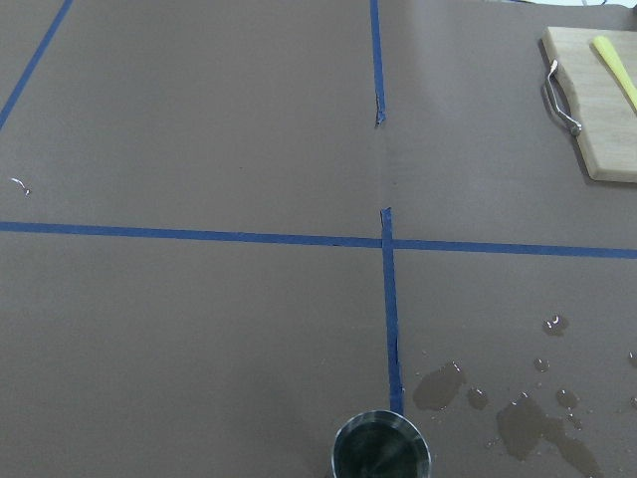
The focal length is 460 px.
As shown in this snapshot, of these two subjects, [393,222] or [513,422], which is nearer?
[513,422]

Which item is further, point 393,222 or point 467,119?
point 467,119

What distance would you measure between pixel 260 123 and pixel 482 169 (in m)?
0.237

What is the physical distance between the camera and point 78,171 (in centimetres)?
45.4

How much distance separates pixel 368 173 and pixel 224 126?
162mm

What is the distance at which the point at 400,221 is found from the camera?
43.6 centimetres

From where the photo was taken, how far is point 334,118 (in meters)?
0.504

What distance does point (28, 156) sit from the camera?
46.1 centimetres

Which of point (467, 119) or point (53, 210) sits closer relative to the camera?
point (53, 210)

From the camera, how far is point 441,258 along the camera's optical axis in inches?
16.39

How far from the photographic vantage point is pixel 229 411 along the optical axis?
341mm

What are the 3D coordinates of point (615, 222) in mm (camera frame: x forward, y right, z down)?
(443, 285, -18)

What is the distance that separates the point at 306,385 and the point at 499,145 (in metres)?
0.322

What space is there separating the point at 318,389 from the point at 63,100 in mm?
416

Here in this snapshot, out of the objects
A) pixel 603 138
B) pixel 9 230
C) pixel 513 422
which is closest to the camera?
pixel 513 422

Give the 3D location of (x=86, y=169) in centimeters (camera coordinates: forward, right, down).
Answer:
(45.5, -22.9, -7.1)

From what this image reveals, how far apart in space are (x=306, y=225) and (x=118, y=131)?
0.227 metres

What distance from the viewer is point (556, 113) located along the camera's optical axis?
1.687 feet

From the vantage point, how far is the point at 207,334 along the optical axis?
0.372 m

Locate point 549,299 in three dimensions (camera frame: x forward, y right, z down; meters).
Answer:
(0.398, 0.199, 0.050)

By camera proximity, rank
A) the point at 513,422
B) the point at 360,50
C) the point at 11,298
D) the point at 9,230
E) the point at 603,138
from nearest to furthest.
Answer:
the point at 513,422
the point at 11,298
the point at 9,230
the point at 603,138
the point at 360,50

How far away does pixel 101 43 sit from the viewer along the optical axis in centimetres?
55.7

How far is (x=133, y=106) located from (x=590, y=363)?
1.652 feet
